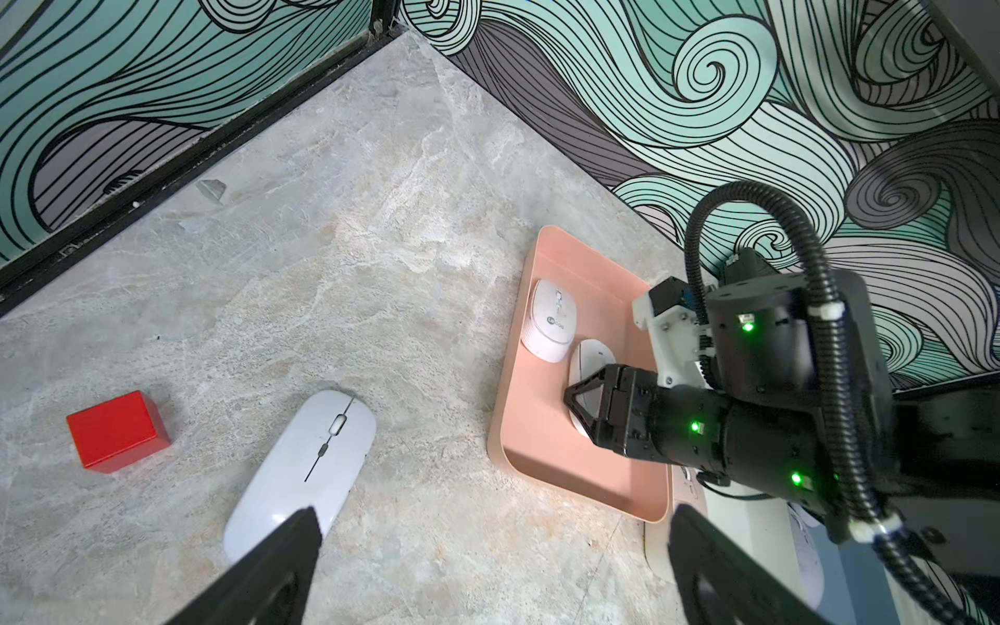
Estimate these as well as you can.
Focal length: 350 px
**Question:** With image x growing to the right, if the target is the white mouse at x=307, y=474 and the gripper is at the small red block at x=120, y=433, is the error (target x minus gripper x) negative or positive?
**Answer:** positive

**Question:** With the camera turned upside down around its lens axis, which side of the small red block at x=120, y=433 would the white mouse be on, right or left?
**Answer:** left

